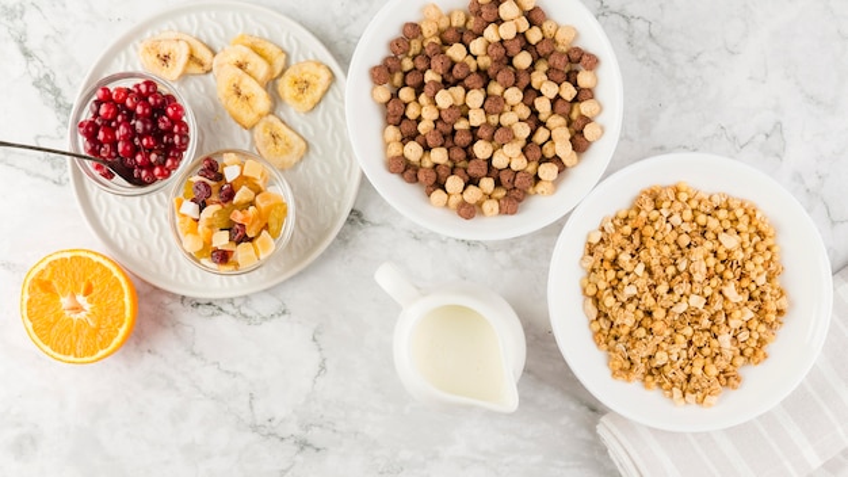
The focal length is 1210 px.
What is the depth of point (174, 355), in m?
0.835
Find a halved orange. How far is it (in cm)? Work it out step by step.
Position in the image: (77, 305)
Opposite edges: (23, 281), (132, 329)
Size in the image = √((132 − 23)² + (329 − 281)²) = 119 px
True size ≈ 7.8 cm
Distance = focal length × true size / size in the image = 1210 × 7.8 / 119 = 79.3 cm
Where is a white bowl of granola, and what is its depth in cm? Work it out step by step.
Position in the image: (707, 281)
Opposite edges: (550, 275), (829, 310)
Size in the image = √((829 − 550)² + (310 − 275)²) = 281 px
True size ≈ 18.2 cm
Distance = focal length × true size / size in the image = 1210 × 18.2 / 281 = 78.4 cm
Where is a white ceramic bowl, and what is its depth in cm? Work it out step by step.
Position in the image: (794, 281)
Opposite edges: (547, 286), (832, 300)
Size in the image = √((832 − 547)² + (300 − 286)²) = 285 px
True size ≈ 18.4 cm
Distance = focal length × true size / size in the image = 1210 × 18.4 / 285 = 78.1 cm
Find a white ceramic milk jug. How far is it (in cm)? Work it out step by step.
Position in the image: (455, 343)
Opposite edges: (375, 273), (518, 397)
Size in the image = √((518 − 375)² + (397 − 273)²) = 189 px
True size ≈ 11.6 cm
Distance = focal length × true size / size in the image = 1210 × 11.6 / 189 = 74.3 cm
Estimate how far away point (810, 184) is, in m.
0.830
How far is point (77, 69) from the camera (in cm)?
82.9
